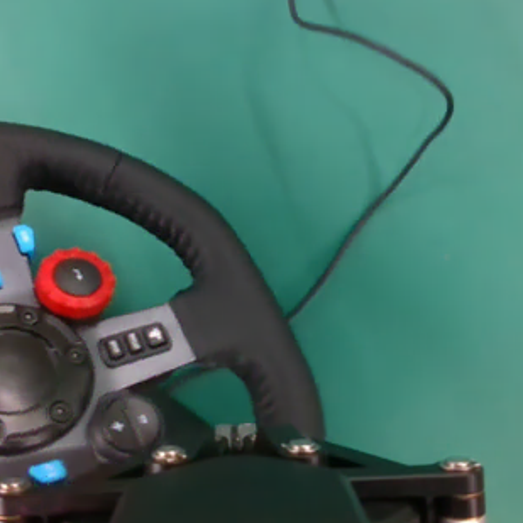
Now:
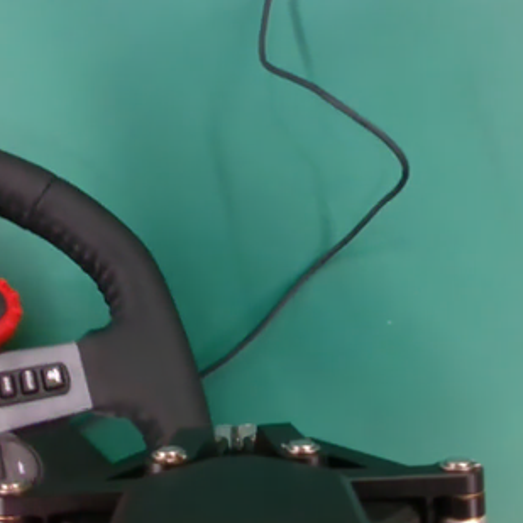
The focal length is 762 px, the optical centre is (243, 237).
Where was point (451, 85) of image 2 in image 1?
[481, 16]
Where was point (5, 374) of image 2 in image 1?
[112, 338]
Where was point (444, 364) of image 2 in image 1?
[506, 288]
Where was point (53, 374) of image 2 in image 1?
[154, 334]
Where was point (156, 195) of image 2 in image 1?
[207, 161]
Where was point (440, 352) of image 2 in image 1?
[501, 277]
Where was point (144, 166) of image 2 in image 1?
[192, 134]
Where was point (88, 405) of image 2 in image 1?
[192, 358]
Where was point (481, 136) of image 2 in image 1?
[517, 62]
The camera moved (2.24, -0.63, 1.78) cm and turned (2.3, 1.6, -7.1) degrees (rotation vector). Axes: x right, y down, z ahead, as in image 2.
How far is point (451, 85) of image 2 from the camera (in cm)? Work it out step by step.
Same point in image 1: (481, 16)
Lens distortion: small
Without the rotation = (481, 16) rotated by (-2.3, -1.6, 7.1) degrees = (479, 80)
Parallax in x = 479 - 451 = 28 px
Pixels from centre = 479 - 243 = 236 px
Depth = (focal length * move right - pixels from centre * move ahead) / parallax = (762 * 2.24 - 236 * 1.78) / 28 = (1706.88 - 420.08) / 28 = 1286.8 / 28 = 46.0 cm
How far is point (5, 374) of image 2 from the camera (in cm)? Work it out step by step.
Same point in image 1: (112, 338)
Lens distortion: small
Without the rotation = (112, 338) rotated by (-2.3, -1.6, 7.1) degrees = (76, 351)
Parallax in x = 76 - 5 = 71 px
Pixels from centre = 76 - 243 = -167 px
Depth = (focal length * move right - pixels from centre * move ahead) / parallax = (762 * 2.24 - (-167) * 1.78) / 71 = (1706.88 - (-297.26)) / 71 = 2004.14 / 71 = 28.2 cm
